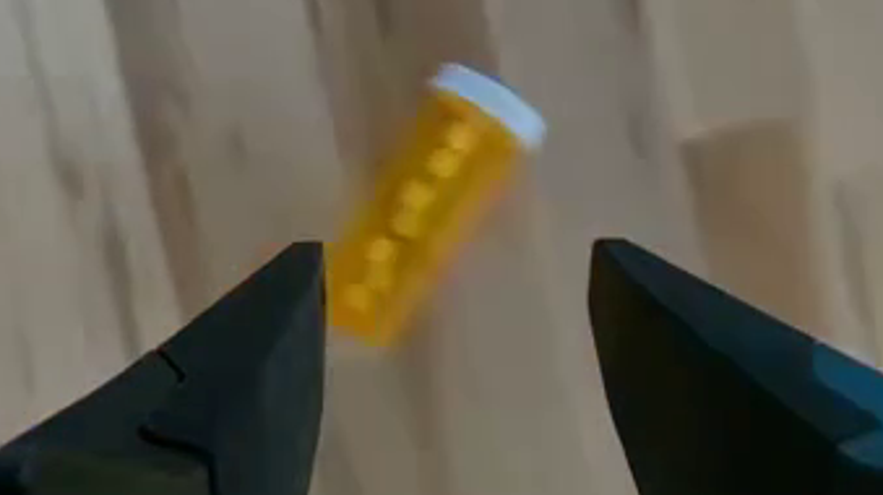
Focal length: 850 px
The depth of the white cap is 19 centimetres.
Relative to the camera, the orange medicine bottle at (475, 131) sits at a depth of 19 centimetres.
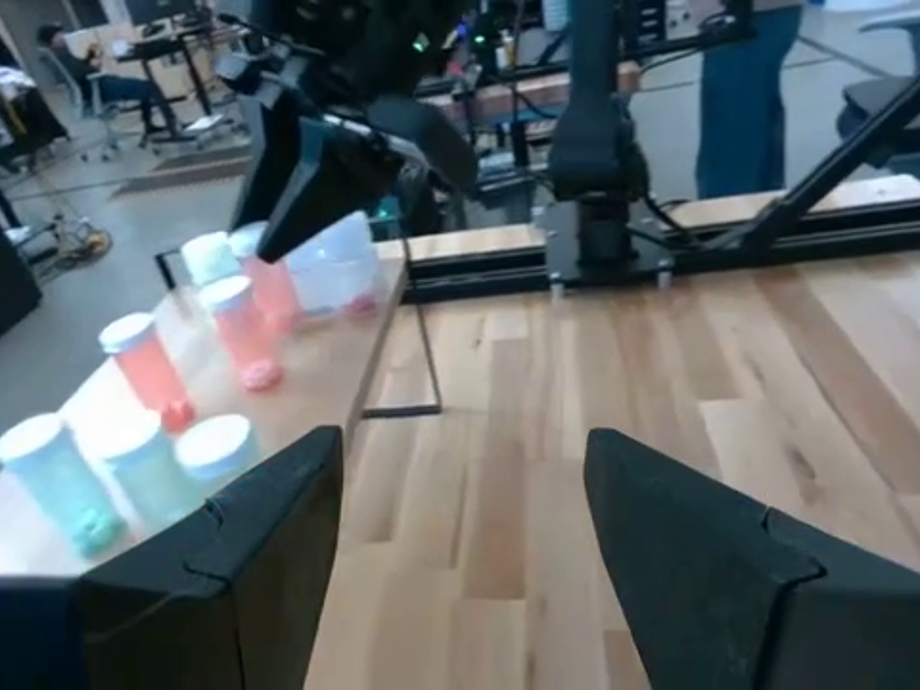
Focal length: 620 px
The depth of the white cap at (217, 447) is 22 centimetres.
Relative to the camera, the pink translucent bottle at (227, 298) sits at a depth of 33 centimetres.
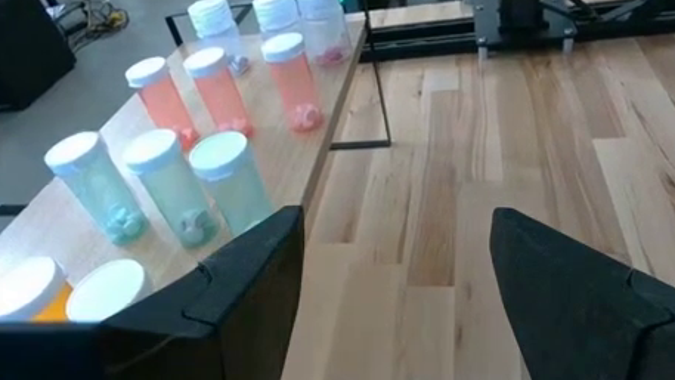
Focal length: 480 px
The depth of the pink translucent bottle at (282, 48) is 30 centimetres.
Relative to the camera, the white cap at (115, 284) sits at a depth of 16 centimetres.
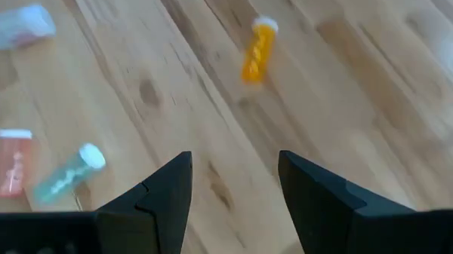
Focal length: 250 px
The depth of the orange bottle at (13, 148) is 25 centimetres.
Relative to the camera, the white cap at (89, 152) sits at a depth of 24 centimetres.
